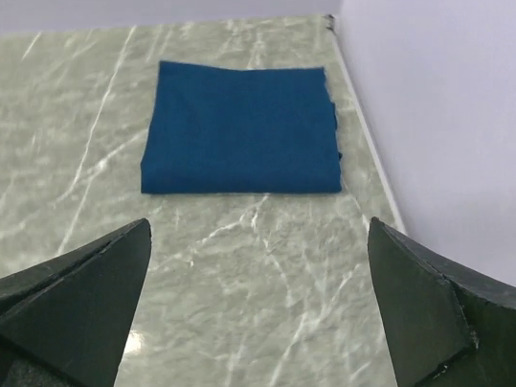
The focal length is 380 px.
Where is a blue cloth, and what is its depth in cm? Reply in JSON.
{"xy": [232, 131], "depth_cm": 51.3}
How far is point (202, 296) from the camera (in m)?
0.423
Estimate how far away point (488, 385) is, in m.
0.068
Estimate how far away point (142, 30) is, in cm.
62.0
